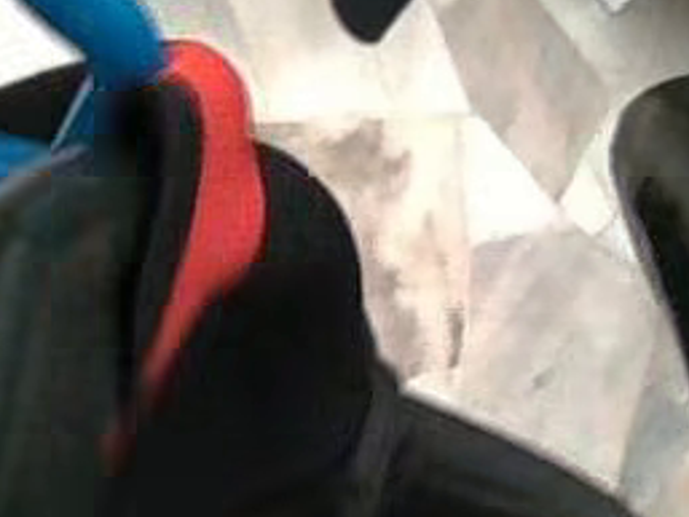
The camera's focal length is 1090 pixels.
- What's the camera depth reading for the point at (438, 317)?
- 120.7cm or so.
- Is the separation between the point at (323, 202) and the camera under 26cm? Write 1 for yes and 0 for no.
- 1
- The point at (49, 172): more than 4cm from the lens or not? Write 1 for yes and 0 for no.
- 1
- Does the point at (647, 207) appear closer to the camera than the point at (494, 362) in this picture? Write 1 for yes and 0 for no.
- 1
